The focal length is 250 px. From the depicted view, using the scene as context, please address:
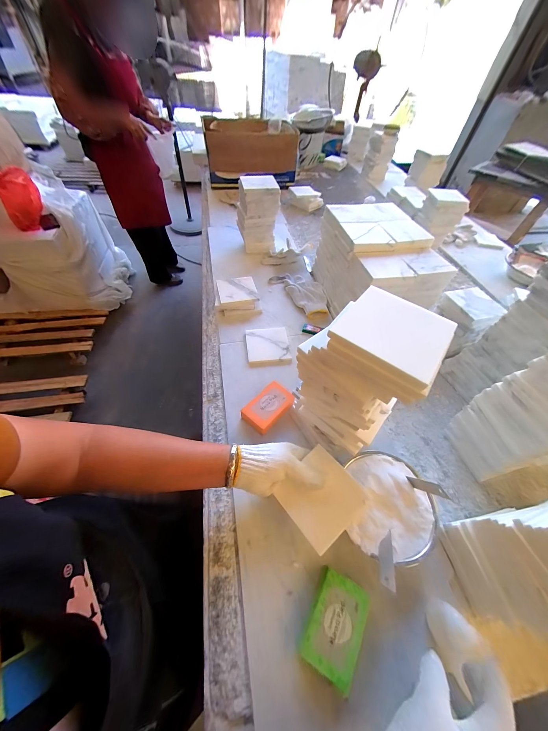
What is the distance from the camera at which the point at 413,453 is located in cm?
47.9

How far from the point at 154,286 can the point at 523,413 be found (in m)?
2.357

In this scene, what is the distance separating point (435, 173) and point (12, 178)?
6.601ft

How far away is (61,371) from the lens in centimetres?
153.4

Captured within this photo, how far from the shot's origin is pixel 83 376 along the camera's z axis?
137.8 centimetres

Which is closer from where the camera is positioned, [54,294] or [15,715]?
[15,715]

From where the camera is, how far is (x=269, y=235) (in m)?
0.812

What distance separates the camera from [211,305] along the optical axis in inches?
29.09

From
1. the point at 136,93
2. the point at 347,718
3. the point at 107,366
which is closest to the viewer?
the point at 347,718

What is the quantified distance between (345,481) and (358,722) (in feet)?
0.794

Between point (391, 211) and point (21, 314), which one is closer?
point (391, 211)

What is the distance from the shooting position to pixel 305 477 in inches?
13.67

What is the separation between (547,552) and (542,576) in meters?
0.033

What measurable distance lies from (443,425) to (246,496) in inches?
16.41

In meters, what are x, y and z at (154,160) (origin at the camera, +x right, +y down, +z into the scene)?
(-0.649, -1.110, 1.360)

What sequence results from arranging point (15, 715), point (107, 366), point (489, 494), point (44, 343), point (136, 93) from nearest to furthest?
point (15, 715)
point (489, 494)
point (136, 93)
point (44, 343)
point (107, 366)

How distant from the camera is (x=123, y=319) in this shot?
181.2cm

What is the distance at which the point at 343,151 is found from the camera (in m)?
1.665

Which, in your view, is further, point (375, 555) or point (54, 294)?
point (54, 294)

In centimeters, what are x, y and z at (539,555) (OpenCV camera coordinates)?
(26.7, 19.1, 25.2)

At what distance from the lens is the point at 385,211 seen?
0.665 meters

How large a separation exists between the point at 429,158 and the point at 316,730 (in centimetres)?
168.4

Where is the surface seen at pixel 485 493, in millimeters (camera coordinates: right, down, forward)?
(371, 224, 440)
